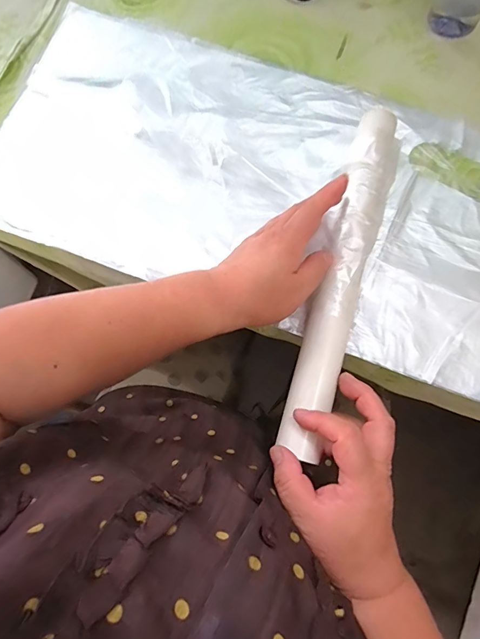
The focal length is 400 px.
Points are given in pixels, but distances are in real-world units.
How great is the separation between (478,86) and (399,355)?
342 millimetres

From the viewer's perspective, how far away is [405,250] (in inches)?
16.27

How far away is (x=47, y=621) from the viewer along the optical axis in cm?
16.5

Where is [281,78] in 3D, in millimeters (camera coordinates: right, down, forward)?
(50, -287, 476)

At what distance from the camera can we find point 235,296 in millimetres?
325

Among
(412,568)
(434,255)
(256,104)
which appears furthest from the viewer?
(412,568)

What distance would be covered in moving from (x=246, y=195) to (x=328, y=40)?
0.794 ft

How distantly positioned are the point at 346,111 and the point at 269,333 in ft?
0.888

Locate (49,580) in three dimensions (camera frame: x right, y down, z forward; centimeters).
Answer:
(-8.3, 11.4, 17.4)

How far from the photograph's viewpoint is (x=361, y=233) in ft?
1.247

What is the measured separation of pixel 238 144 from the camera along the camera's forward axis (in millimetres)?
443

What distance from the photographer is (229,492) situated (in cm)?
27.5

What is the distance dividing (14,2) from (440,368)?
676 mm

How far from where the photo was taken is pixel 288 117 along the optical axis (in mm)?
464

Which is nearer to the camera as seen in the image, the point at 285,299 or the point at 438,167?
the point at 285,299

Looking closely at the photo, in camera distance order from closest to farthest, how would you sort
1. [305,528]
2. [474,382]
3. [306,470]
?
[305,528], [306,470], [474,382]

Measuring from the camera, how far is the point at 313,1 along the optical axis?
0.510 meters

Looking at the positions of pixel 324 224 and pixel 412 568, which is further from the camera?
pixel 412 568

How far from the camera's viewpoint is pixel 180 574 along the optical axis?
205 millimetres

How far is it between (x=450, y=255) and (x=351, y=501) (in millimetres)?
271

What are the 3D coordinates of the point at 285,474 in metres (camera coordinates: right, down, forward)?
(0.036, 0.121, 0.310)

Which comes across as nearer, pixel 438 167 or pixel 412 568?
pixel 438 167

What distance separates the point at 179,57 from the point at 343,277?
0.348 metres
